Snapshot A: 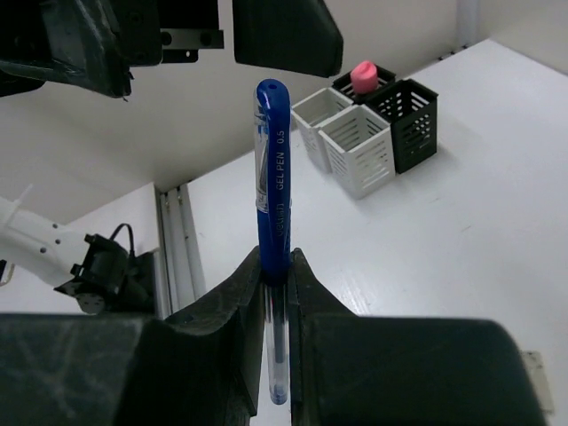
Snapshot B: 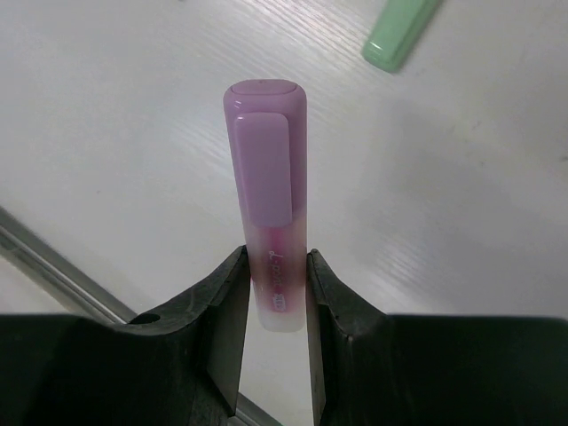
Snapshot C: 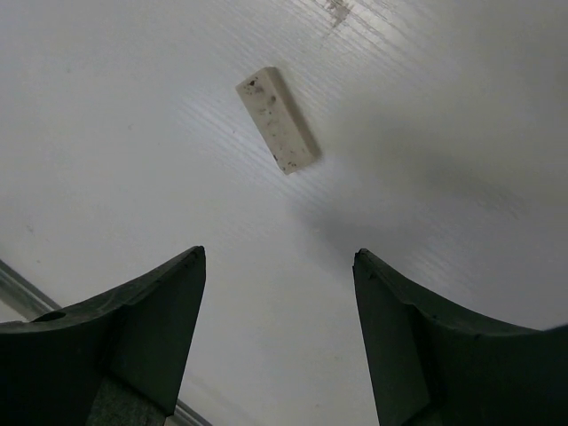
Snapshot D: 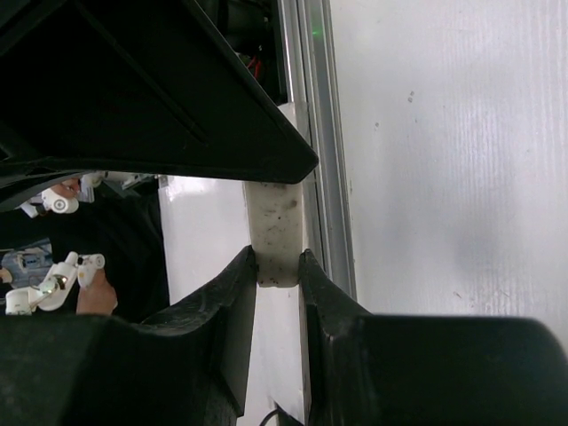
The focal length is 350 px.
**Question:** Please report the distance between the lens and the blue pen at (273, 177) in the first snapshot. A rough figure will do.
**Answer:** Approximately 96 mm

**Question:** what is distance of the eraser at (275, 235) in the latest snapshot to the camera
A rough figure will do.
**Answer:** Approximately 138 mm

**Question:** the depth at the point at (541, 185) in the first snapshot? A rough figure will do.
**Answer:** Approximately 478 mm

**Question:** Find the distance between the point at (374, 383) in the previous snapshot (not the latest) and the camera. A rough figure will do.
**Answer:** Approximately 111 mm

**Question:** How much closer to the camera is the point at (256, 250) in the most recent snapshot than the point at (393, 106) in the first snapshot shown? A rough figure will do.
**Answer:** 434 mm

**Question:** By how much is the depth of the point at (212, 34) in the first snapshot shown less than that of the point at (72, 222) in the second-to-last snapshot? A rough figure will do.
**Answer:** 125 mm

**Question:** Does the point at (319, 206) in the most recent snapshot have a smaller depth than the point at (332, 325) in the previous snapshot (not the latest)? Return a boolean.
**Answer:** False

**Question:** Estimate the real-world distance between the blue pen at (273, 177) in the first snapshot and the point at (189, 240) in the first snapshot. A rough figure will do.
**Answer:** Approximately 563 mm

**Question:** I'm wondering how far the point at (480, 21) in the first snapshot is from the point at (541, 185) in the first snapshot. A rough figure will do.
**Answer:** Approximately 432 mm

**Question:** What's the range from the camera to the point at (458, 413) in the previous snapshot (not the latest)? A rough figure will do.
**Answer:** Approximately 60 mm

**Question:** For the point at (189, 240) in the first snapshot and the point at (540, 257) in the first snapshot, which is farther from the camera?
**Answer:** The point at (189, 240) in the first snapshot

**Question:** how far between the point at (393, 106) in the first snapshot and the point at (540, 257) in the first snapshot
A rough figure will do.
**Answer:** Approximately 308 mm

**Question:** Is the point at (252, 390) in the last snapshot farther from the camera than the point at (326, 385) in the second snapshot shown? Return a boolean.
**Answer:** True

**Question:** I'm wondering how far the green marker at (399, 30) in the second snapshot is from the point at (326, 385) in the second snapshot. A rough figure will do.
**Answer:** Approximately 191 mm

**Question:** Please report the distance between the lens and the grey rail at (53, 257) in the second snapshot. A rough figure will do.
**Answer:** Approximately 397 mm

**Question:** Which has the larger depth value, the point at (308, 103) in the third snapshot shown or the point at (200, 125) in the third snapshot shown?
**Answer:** The point at (200, 125) in the third snapshot shown

